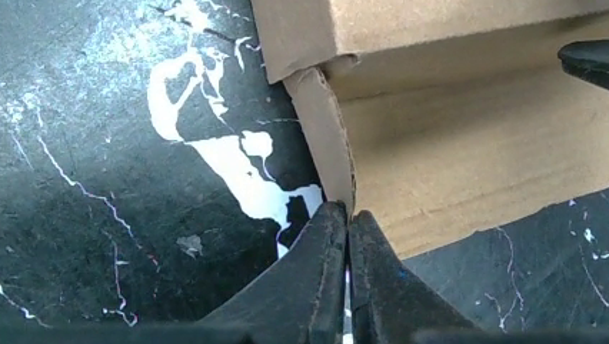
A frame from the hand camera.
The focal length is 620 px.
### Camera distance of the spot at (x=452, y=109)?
About 172 mm

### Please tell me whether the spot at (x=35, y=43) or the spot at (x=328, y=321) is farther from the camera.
The spot at (x=35, y=43)

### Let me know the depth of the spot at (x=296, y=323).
About 82 mm

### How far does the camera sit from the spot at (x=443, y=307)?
About 87 mm

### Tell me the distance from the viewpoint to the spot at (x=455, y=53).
About 135 mm

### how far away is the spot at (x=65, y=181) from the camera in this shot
About 148 mm

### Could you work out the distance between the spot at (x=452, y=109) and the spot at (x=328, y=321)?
About 96 mm

